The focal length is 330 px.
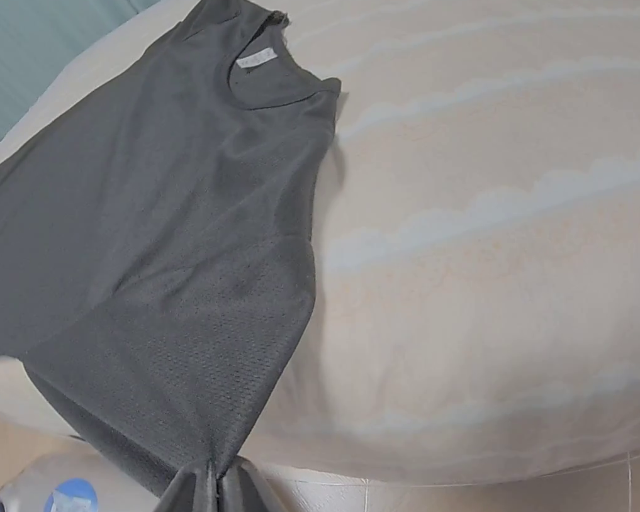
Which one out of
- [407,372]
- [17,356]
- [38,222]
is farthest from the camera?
[38,222]

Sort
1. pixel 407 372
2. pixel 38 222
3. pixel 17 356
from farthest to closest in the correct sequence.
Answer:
pixel 38 222, pixel 17 356, pixel 407 372

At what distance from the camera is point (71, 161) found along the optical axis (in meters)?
0.272

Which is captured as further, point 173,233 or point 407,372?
point 173,233

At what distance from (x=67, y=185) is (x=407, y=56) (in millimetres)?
303

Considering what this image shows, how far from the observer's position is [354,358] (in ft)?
0.390

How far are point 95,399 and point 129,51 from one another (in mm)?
680

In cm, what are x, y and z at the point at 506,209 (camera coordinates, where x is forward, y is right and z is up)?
(12.6, 7.3, 1.9)

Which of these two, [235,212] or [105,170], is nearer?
[235,212]

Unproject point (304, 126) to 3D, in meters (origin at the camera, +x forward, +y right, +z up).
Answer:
(0.179, -0.006, 0.072)

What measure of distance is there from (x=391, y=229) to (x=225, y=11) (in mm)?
428

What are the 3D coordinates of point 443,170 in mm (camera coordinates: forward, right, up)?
(144, 55, 37)

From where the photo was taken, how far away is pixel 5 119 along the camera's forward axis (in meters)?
1.471

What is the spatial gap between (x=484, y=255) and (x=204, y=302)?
4.30 inches

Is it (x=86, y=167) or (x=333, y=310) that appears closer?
(x=333, y=310)

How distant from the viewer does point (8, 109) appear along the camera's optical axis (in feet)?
4.669

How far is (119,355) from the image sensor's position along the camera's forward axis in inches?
4.78

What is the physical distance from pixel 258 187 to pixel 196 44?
12.34 inches

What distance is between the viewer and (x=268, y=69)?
9.63 inches

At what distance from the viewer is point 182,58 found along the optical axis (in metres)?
0.328

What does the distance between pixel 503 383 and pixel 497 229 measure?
5.4 cm

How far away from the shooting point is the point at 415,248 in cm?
12.8

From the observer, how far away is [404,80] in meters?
0.190
